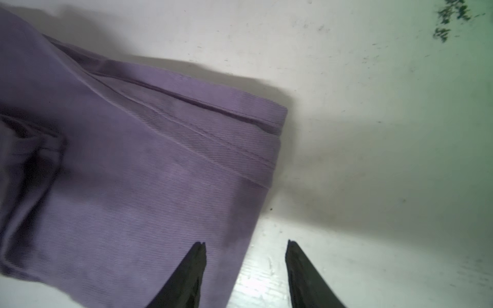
how far forward along the gripper's pointing direction is the trousers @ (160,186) relative to the finger tips
Give it in cm.
Answer:
5.0 centimeters
Report the horizontal and vertical correction that brings the gripper in line with the trousers. Give it in cm.
Answer:
6.9 centimeters to the left / 0.3 centimeters up
